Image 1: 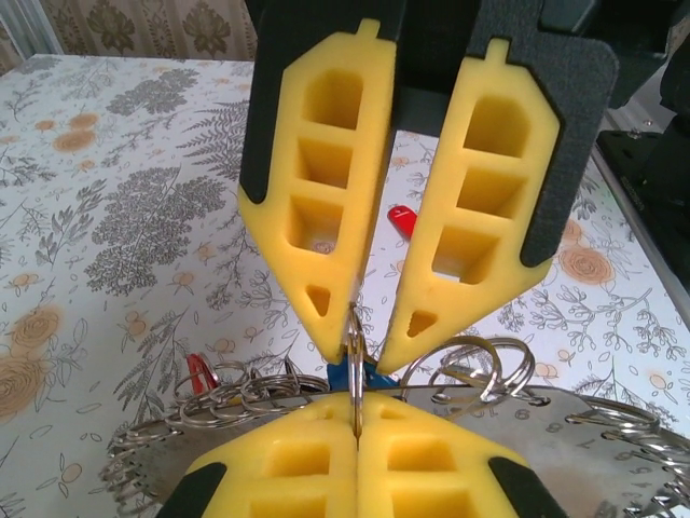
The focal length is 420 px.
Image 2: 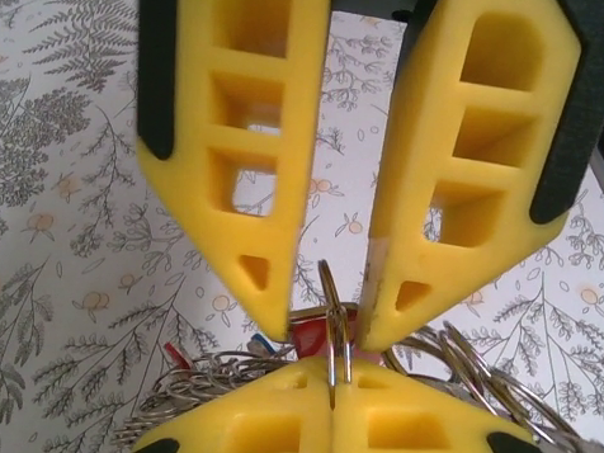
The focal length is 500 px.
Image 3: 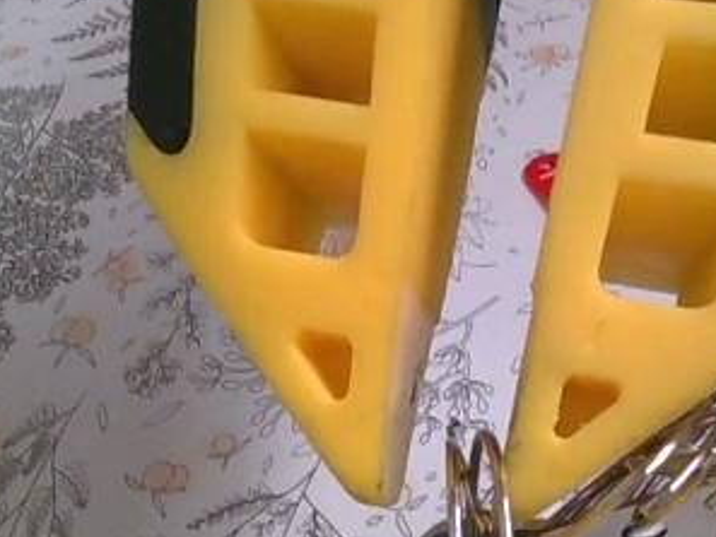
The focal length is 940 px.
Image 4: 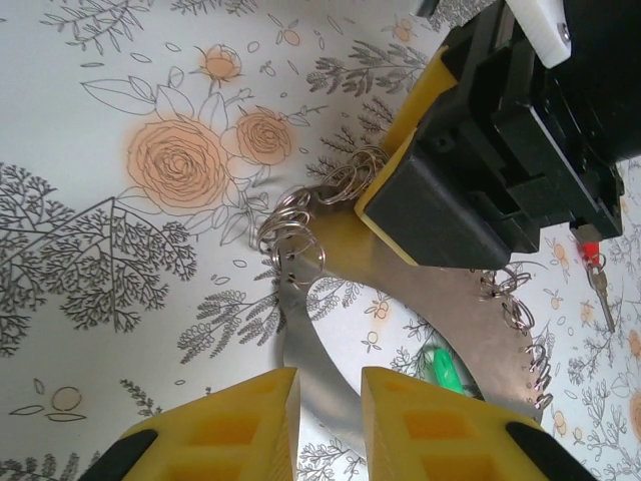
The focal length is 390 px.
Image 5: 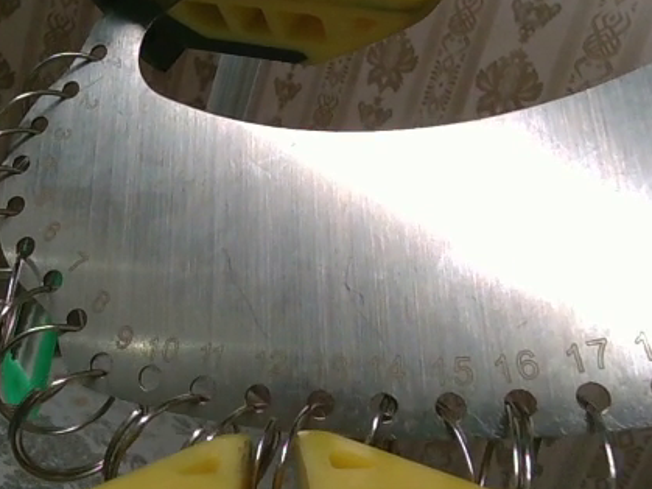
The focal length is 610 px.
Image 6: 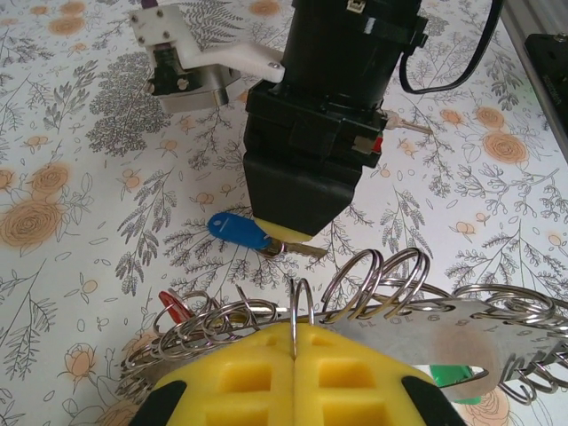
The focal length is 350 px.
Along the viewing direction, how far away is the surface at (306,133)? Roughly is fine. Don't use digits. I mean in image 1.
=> eight centimetres
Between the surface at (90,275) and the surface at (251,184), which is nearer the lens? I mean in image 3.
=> the surface at (251,184)
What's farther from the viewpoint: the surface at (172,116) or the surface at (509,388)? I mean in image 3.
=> the surface at (509,388)
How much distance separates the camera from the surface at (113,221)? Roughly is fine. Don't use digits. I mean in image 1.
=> thirty-five centimetres
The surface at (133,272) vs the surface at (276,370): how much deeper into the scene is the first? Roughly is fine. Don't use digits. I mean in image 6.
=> seventeen centimetres
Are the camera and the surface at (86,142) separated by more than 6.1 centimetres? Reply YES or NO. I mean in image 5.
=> YES
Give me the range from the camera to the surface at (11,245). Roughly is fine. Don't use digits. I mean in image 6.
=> twenty-five centimetres
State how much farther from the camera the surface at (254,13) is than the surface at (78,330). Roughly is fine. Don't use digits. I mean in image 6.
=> twenty-two centimetres
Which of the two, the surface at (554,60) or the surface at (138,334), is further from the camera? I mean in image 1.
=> the surface at (138,334)
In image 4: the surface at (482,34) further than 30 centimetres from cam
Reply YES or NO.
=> NO
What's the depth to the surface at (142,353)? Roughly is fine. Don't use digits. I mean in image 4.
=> thirteen centimetres
